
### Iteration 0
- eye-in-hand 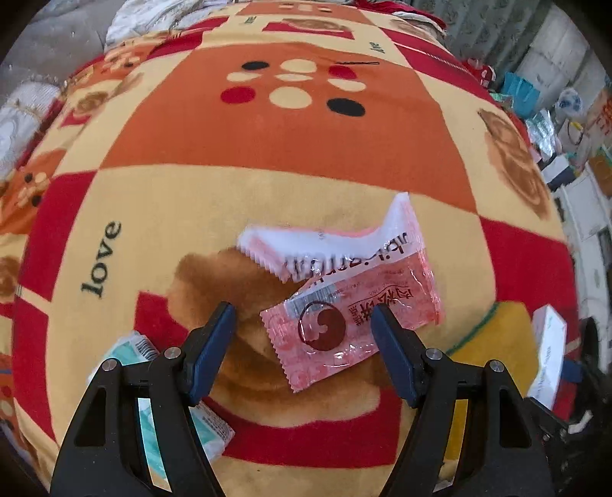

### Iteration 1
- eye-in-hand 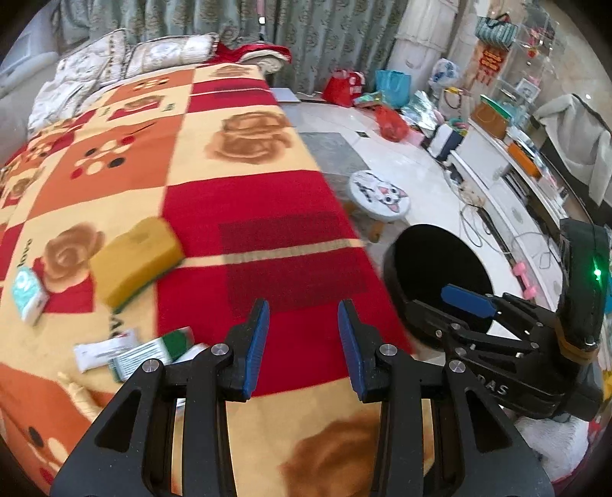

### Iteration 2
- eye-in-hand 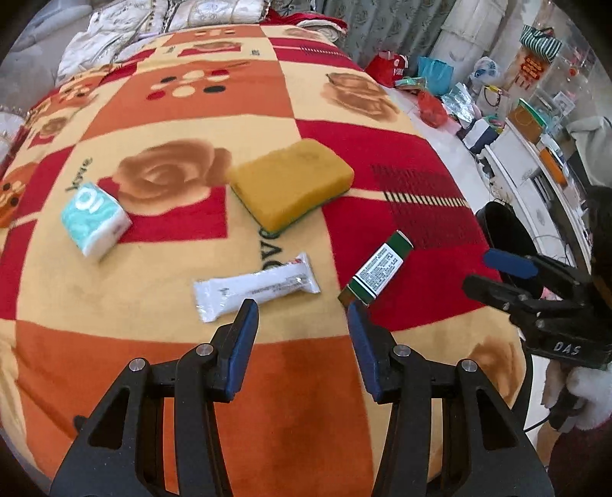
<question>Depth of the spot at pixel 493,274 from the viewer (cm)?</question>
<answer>22.3</answer>
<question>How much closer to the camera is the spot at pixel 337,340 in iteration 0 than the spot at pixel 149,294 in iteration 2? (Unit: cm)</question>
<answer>4.4</answer>
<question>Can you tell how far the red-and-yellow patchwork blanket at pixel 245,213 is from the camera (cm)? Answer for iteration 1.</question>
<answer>27.1</answer>
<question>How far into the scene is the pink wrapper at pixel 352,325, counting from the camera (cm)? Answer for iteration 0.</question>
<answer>10.6</answer>
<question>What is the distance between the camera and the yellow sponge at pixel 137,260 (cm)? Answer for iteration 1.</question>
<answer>18.2</answer>
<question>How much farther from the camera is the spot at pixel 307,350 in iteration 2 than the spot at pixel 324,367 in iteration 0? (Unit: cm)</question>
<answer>4.8</answer>
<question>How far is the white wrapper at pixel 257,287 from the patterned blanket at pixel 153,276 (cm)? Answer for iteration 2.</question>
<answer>8.5</answer>
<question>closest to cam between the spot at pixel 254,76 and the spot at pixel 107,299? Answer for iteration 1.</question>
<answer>spot at pixel 107,299</answer>
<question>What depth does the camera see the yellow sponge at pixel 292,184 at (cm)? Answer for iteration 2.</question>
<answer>18.1</answer>
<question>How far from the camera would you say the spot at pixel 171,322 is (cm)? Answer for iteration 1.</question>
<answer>18.4</answer>
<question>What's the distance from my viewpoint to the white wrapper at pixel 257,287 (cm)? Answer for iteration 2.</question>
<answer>15.4</answer>
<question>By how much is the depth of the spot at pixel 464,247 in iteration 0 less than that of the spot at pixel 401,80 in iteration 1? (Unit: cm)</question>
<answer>137.8</answer>
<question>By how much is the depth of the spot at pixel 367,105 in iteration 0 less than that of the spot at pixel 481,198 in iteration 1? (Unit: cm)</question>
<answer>105.2</answer>
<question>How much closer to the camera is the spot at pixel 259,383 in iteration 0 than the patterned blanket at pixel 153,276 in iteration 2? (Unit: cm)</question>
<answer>5.0</answer>
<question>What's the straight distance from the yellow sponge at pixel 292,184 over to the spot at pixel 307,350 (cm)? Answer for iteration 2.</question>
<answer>12.5</answer>
